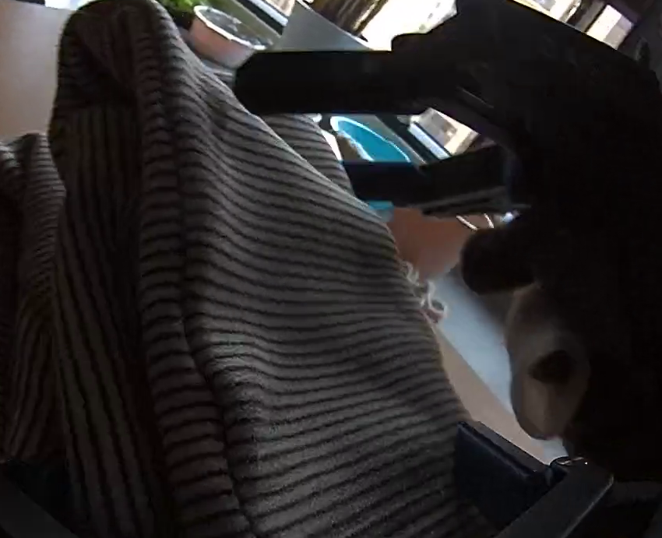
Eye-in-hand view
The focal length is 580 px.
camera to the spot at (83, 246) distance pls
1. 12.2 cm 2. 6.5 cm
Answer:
1. 12.2 cm
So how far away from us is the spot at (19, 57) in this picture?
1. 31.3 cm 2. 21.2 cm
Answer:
1. 31.3 cm
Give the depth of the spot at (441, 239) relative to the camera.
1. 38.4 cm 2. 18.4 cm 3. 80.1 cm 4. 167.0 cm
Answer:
4. 167.0 cm
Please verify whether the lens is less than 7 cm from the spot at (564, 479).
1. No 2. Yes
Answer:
1. No
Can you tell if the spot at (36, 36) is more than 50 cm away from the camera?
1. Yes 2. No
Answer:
2. No
